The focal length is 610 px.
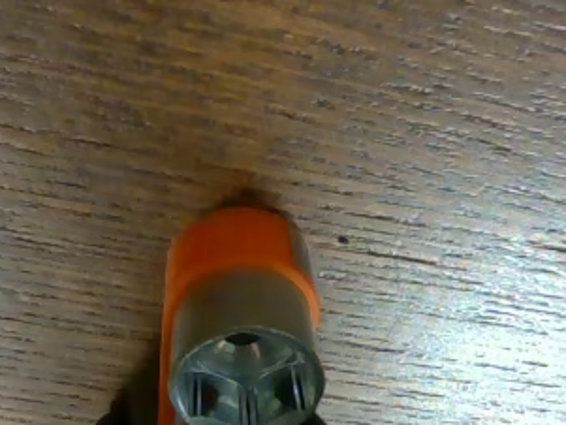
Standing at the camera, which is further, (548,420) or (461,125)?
(548,420)

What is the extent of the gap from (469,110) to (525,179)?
0.49 inches

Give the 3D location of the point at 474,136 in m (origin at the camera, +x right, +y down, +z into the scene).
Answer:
(0.022, -0.009, 0.074)

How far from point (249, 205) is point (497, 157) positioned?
0.099 feet

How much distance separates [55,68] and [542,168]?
0.06 meters

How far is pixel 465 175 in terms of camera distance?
7.7cm

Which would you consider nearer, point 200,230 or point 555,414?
point 200,230

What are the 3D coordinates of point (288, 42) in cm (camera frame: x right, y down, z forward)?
(0.0, -1.8, 6.6)

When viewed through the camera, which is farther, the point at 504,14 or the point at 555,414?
the point at 555,414

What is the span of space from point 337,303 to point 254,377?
0.074ft

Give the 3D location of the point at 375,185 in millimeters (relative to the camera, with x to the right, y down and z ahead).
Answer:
(11, -3, 76)

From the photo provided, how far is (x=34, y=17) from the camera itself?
0.06 m

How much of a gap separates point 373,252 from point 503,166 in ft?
0.06

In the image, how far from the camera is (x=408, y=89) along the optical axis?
0.231ft

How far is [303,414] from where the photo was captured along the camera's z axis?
0.07 meters

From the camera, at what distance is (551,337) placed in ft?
0.30

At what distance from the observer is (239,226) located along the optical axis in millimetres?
73

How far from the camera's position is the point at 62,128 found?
0.07 meters

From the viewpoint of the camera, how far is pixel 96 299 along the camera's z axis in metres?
0.08

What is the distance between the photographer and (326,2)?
0.07 metres

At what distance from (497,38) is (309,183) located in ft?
0.08
